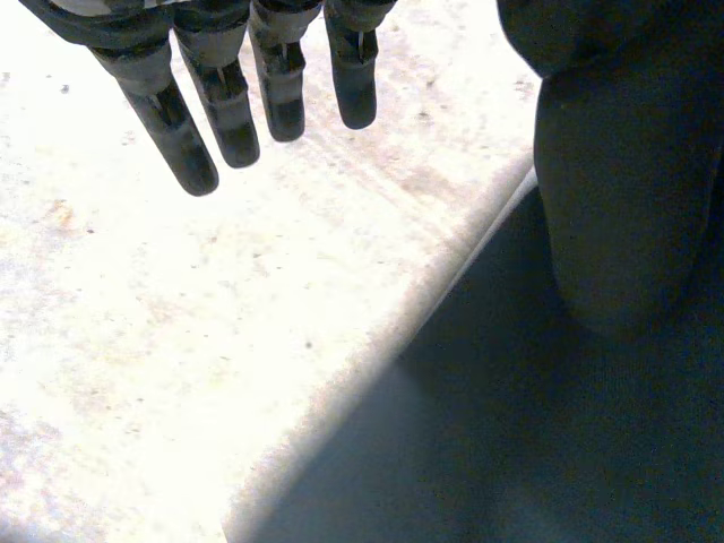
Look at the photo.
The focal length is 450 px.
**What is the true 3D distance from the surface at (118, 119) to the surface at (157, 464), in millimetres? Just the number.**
394

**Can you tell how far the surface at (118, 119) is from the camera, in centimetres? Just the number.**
49.6

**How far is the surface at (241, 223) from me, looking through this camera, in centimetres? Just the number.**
51.4

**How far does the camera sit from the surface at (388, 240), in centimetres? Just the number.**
53.8

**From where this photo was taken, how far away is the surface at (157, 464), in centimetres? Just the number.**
50.3

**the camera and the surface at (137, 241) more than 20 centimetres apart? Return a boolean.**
true

